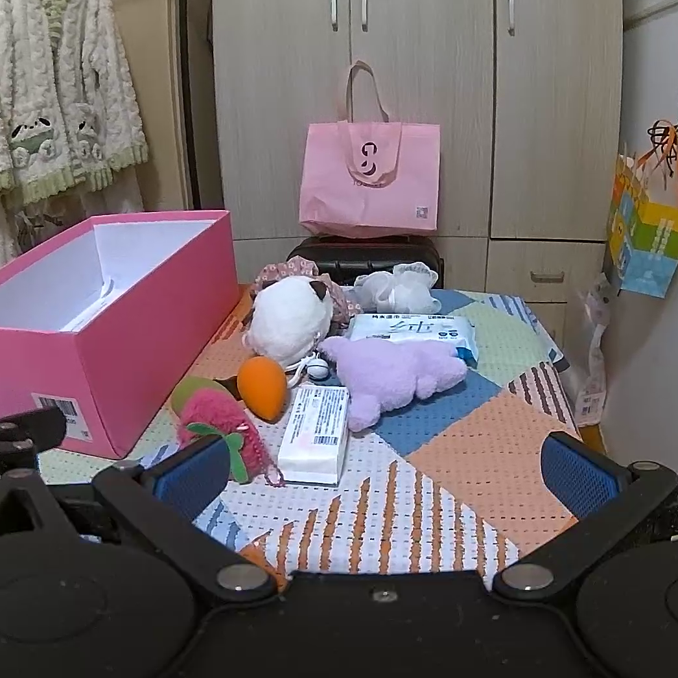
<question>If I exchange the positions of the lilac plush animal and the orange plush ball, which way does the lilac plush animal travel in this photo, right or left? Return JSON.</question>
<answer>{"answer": "left"}</answer>
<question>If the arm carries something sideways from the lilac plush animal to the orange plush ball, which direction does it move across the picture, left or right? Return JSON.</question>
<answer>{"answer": "left"}</answer>
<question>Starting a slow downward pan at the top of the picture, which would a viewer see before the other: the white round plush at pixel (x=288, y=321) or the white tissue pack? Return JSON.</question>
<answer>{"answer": "the white round plush"}</answer>
